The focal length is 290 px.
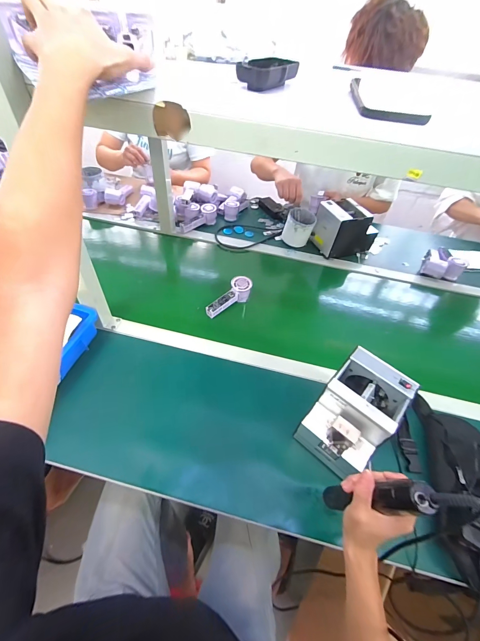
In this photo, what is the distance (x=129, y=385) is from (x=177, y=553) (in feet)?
1.560

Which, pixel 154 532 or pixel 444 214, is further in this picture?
pixel 444 214

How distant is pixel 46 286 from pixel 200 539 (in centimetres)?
114.0

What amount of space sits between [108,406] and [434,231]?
5.484 ft

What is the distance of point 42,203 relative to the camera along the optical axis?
240mm

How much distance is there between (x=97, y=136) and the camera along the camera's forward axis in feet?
4.448

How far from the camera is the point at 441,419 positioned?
2.034 feet

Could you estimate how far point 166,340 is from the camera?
0.775m

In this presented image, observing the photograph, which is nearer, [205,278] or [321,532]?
[321,532]

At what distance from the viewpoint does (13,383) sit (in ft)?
0.616

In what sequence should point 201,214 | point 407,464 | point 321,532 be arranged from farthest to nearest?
1. point 201,214
2. point 407,464
3. point 321,532

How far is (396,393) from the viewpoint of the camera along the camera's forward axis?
532 mm

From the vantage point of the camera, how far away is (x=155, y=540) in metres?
0.649

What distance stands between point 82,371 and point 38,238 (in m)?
0.505

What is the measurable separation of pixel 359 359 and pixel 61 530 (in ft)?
4.437

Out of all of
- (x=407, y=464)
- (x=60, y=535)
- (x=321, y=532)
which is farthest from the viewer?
(x=60, y=535)

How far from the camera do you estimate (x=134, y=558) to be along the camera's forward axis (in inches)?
23.56

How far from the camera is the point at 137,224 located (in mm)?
1107

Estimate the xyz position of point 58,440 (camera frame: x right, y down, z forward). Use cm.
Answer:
(-36.6, 24.1, 59.2)

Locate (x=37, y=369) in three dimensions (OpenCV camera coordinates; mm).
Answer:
(-142, 34, 205)

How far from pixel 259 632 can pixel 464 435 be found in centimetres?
53.4

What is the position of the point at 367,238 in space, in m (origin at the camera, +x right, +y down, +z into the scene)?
(0.443, -0.288, 1.013)

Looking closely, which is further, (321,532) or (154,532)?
(154,532)
